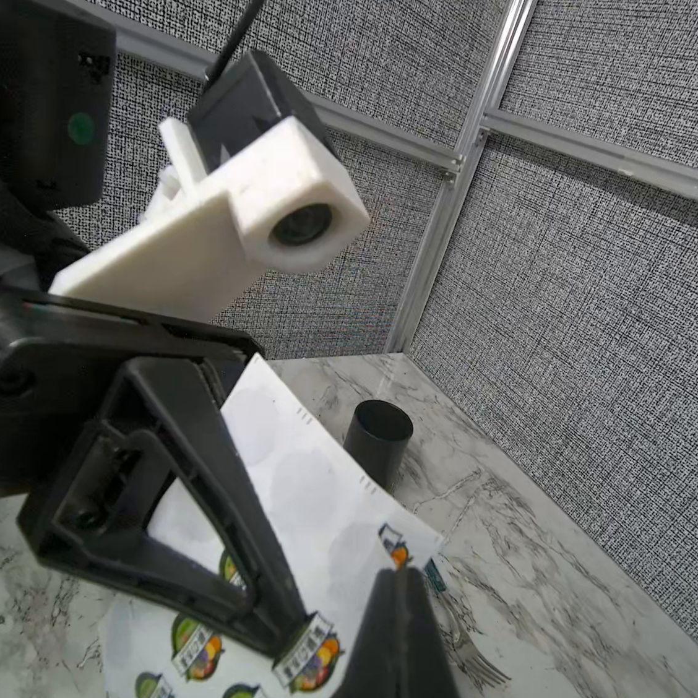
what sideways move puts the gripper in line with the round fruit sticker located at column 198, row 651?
Left by 5.7 centimeters
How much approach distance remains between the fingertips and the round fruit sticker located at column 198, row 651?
Roughly 0.7 centimeters
